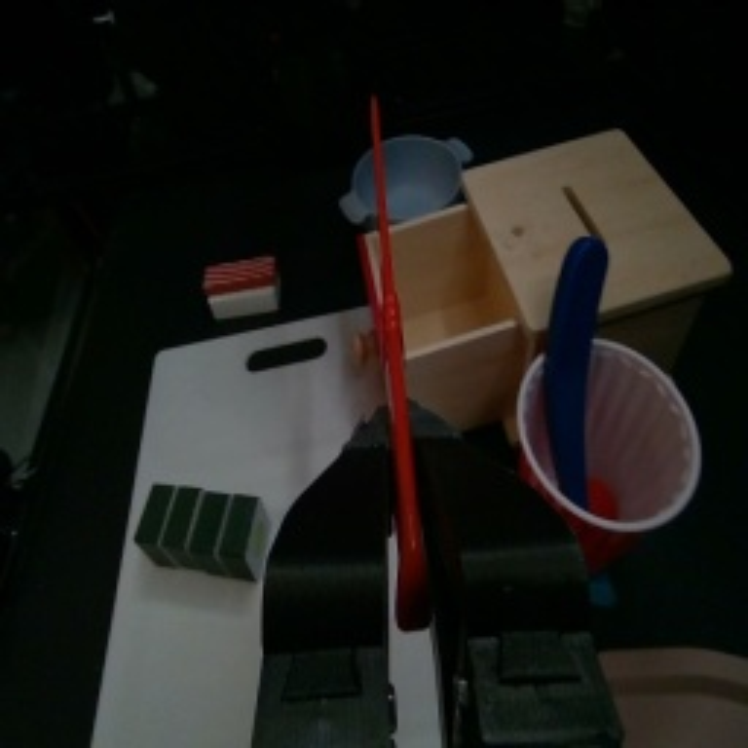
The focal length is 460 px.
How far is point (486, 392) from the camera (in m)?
0.364
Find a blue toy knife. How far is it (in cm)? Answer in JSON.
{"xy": [574, 337], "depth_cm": 27.3}
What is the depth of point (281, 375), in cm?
45.0
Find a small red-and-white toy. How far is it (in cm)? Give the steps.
Pixel: (241, 281)
Edge pixels: (204, 296), (279, 282)
Apparent size = √((279 − 204)² + (296 − 282)²) = 76 px
Real size ≈ 8.0 cm
Depth = focal length × real size / apparent size = 460 × 8.0 / 76 = 48.4 cm
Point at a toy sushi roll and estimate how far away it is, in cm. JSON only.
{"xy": [200, 527], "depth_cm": 33.4}
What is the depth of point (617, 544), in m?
0.257
